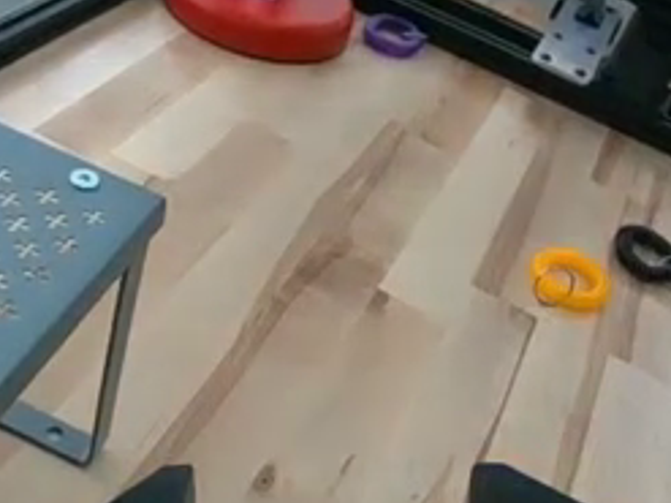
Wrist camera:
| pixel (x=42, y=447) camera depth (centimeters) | 34 |
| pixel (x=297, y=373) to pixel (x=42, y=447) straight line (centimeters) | 13 |
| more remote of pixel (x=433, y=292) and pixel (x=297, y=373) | pixel (x=433, y=292) |
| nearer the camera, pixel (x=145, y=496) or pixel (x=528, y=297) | pixel (x=145, y=496) |
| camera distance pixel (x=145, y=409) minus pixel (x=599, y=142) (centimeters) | -33 |
